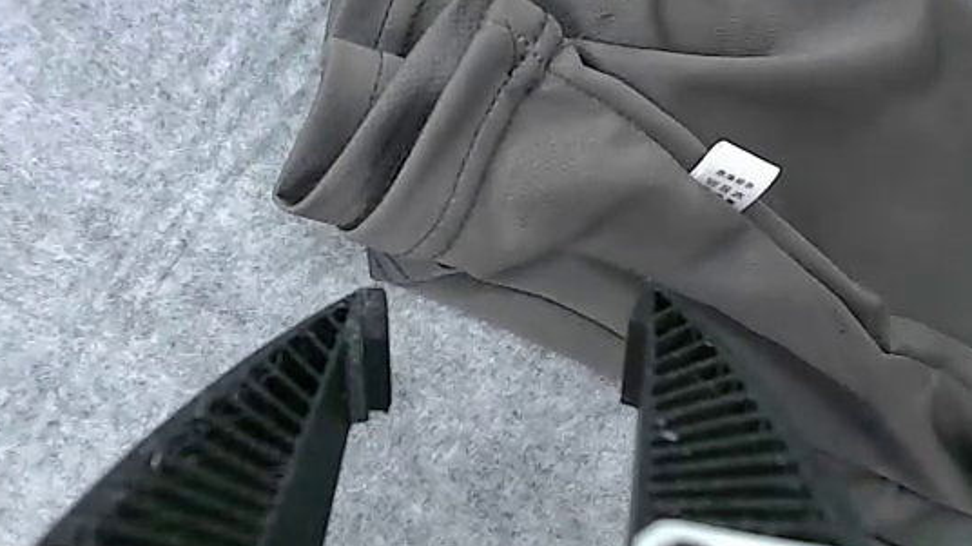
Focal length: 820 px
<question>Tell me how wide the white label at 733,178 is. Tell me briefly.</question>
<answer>Measured across, the white label at 733,178 comes to 1.1 centimeters.</answer>
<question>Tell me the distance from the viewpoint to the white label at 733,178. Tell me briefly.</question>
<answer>Measured from the camera, the white label at 733,178 is 17.7 centimeters away.</answer>
